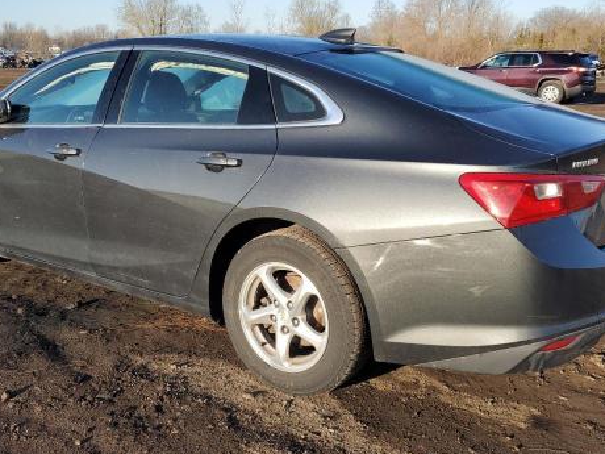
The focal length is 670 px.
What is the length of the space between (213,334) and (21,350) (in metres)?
1.01

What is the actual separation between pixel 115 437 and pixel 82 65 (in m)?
2.28

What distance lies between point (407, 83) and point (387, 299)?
1.08 m

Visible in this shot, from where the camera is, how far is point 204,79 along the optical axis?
3443mm

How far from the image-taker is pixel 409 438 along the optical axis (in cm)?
280

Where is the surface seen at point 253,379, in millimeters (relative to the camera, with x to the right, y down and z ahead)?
(-238, 734, 3257)

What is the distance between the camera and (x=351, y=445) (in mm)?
2737

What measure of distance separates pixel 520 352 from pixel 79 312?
8.59 feet

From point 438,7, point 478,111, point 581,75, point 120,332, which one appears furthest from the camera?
point 438,7

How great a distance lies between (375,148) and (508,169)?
537 millimetres

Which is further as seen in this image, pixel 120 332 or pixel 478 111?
pixel 120 332

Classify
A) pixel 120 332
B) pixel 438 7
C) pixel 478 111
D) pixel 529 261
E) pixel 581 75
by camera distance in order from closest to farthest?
pixel 529 261
pixel 478 111
pixel 120 332
pixel 581 75
pixel 438 7

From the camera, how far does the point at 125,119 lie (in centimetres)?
360

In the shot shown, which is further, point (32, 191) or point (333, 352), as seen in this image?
point (32, 191)

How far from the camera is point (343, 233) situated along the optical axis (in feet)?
9.00

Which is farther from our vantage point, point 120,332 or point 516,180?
point 120,332

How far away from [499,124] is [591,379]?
1.38m

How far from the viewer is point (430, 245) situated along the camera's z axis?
8.51ft

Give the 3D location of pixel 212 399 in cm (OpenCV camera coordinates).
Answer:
(-41, 78, 307)

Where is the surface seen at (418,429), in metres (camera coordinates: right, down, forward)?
(0.49, 0.85, 2.86)

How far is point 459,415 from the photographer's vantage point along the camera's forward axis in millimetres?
2988

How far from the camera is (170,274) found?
3376 mm

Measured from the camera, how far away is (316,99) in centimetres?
301
